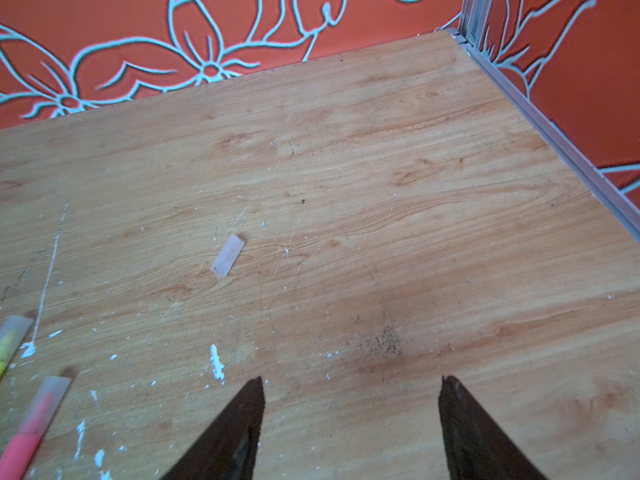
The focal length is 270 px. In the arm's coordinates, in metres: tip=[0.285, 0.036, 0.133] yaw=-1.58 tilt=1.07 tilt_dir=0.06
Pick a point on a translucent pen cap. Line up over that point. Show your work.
Translucent pen cap: at (43, 408)
Going straight down, the gripper lands at: (370, 413)
Error right in the picture ≈ -0.244 m
Error up in the picture ≈ 0.005 m
Picture right, in the arm's axes = (cos(yaw), sin(yaw)) = (cos(-1.58), sin(-1.58)) = (-0.009, -1.000)
Picture up, in the arm's axes = (-sin(yaw), cos(yaw)) = (1.000, -0.009)
Move = error right × picture right + error up × picture up = -0.244 × (-0.009, -1.000) + 0.005 × (1.000, -0.009) = (0.007, 0.244) m
Goal = tip + move = (0.285, 0.036) + (0.007, 0.244) = (0.292, 0.280) m
Length of the move = √(0.007² + 0.244²) = 0.244 m
Already lined up (within 0.02 m)? 0.244 ≥ 0.02, so no
